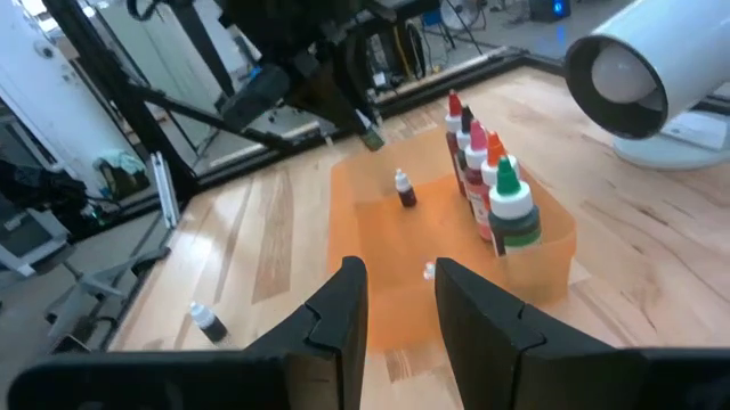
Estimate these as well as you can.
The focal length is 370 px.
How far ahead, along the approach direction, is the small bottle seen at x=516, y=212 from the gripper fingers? 132mm.
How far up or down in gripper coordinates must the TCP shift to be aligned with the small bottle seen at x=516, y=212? Down 33mm.
